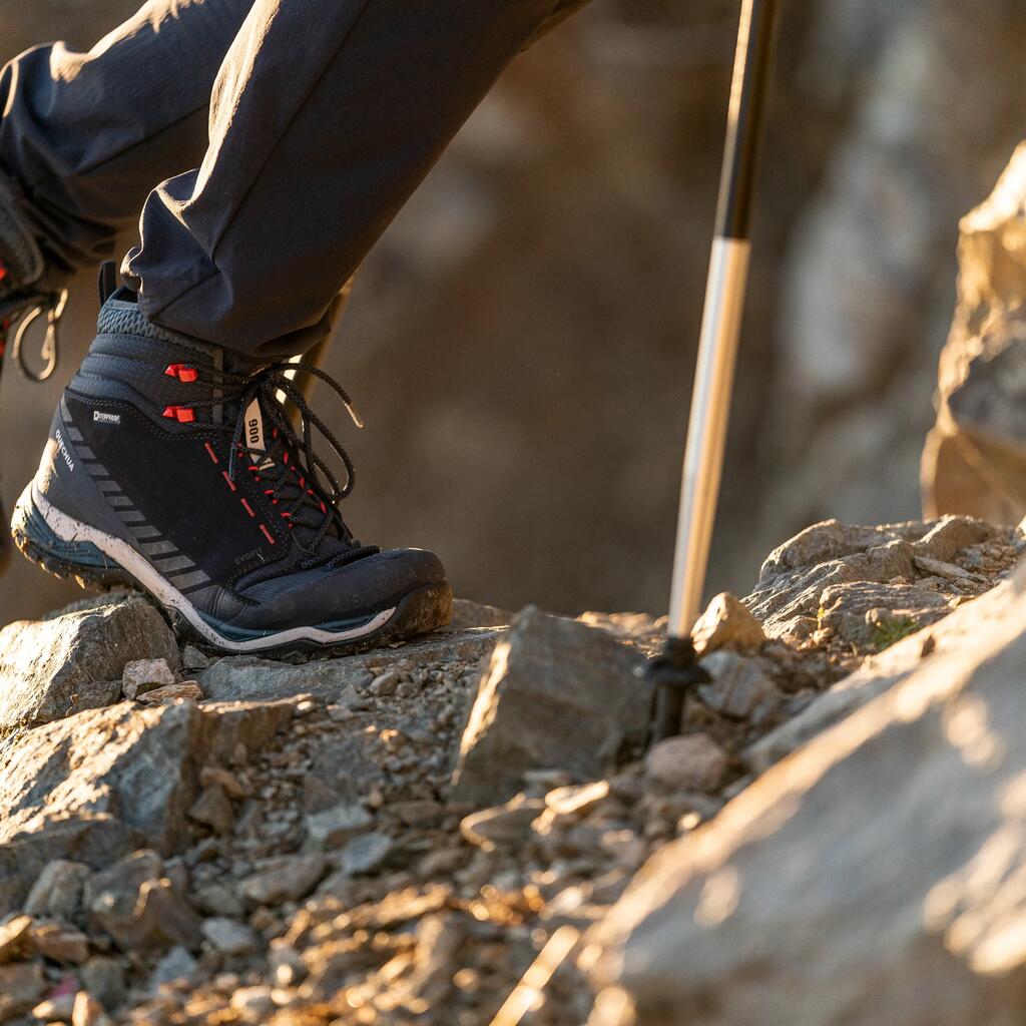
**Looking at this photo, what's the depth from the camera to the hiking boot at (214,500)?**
141.0cm

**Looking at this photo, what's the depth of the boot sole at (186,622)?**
142.9cm

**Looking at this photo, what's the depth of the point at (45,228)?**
157.2cm

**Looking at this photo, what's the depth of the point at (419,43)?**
127.6cm

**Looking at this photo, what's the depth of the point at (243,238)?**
131.4cm

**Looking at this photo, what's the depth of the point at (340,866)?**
111.1cm

